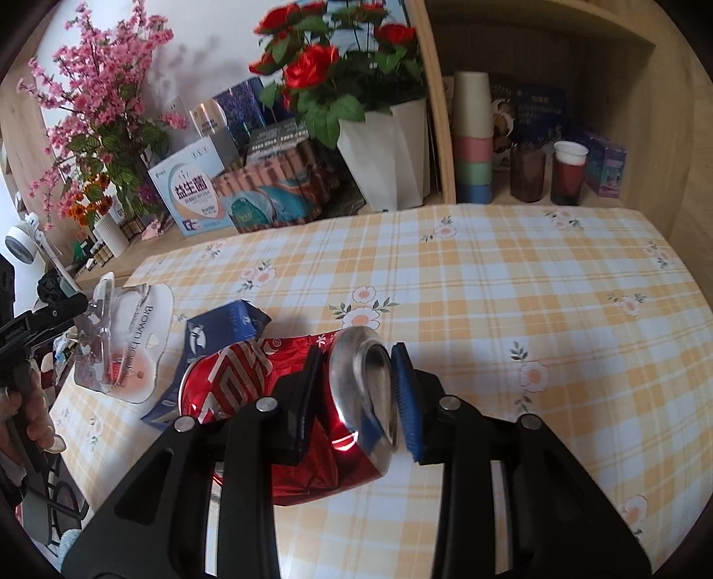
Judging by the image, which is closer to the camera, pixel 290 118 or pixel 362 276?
pixel 362 276

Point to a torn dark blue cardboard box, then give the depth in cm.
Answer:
(223, 330), 24.7 cm

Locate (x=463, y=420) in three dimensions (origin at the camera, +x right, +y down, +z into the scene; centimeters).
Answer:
(3.0, 3.8, 6.7)

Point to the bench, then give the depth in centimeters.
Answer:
(513, 276), 27.4 centimeters

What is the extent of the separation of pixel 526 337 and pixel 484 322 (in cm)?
4.5

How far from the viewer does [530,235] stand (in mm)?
315

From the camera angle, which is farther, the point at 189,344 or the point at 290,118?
the point at 290,118

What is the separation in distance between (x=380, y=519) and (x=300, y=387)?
148mm

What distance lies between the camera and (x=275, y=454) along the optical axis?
0.206 ft

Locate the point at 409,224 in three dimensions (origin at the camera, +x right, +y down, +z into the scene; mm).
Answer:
(76, -89, 390)

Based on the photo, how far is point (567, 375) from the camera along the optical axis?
178 mm

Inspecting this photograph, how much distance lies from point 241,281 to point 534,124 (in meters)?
0.71

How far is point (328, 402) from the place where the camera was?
0.286 ft

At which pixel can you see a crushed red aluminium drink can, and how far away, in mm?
(250, 379), 112 mm

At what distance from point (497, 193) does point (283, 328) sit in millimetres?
442

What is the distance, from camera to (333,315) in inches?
11.69

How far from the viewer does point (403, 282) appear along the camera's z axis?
308 millimetres

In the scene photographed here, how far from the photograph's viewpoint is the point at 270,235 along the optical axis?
0.47 meters

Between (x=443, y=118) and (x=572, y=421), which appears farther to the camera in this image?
(x=443, y=118)

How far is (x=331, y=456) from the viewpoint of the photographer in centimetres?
7.9
